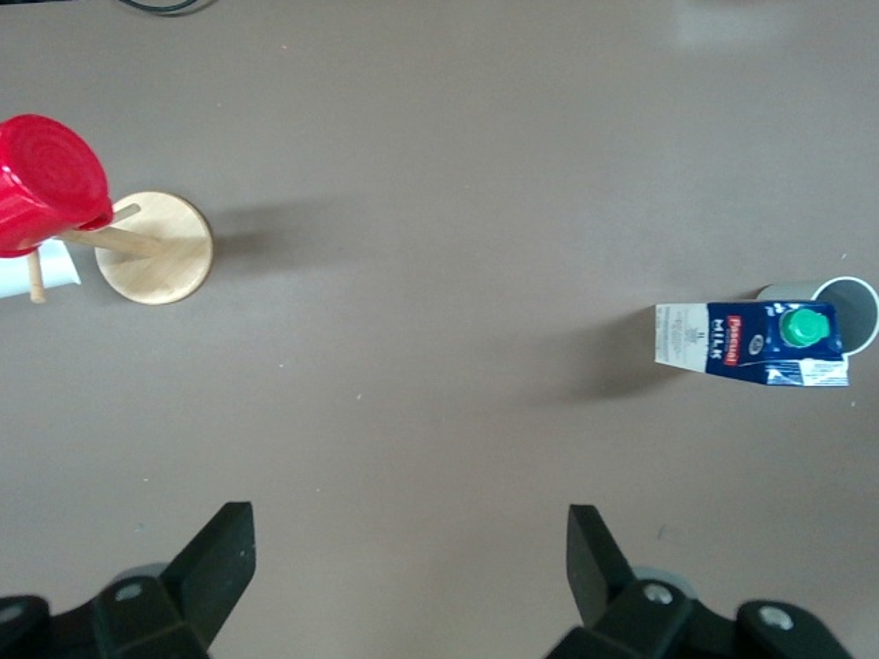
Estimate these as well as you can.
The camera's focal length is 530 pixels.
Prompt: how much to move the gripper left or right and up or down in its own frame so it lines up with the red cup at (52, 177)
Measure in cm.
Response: left: 22.4 centimeters / up: 14.3 centimeters

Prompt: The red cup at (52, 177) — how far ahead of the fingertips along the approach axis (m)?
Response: 0.163 meters

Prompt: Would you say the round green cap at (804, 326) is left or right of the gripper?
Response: right

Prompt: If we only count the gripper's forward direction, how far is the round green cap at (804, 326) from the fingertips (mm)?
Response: 284 millimeters

